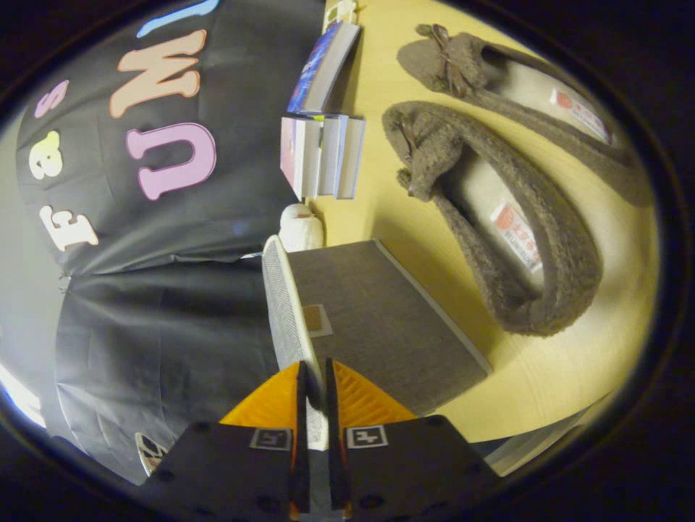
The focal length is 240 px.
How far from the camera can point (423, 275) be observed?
0.286 m

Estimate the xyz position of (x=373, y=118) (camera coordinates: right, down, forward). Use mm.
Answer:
(49, -251, 303)

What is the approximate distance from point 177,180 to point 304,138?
2.048ft

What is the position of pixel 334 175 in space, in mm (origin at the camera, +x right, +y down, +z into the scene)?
(-19, -171, 391)

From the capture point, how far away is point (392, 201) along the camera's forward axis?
32.3 cm

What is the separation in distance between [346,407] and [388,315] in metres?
0.145

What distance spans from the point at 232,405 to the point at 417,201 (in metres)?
0.702

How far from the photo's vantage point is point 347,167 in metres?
0.375

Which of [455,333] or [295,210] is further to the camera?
[295,210]

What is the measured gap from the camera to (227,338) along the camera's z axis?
64.7cm

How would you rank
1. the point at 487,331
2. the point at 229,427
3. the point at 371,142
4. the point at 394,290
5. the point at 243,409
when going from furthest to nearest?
the point at 371,142
the point at 394,290
the point at 487,331
the point at 243,409
the point at 229,427

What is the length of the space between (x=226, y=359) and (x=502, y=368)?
2.298 feet

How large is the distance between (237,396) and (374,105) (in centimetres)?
82.2

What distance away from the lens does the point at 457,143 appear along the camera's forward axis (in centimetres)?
12.0

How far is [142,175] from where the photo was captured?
0.550 m

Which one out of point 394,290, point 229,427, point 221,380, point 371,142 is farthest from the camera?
point 221,380

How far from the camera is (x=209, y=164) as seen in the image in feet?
2.155

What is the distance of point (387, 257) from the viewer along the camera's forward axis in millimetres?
313

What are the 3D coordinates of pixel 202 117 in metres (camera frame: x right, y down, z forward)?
(-0.432, -0.535, 0.508)

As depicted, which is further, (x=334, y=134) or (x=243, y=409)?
(x=334, y=134)

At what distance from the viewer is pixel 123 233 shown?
651 millimetres

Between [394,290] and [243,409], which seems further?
[394,290]

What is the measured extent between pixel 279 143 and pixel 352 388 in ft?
2.780
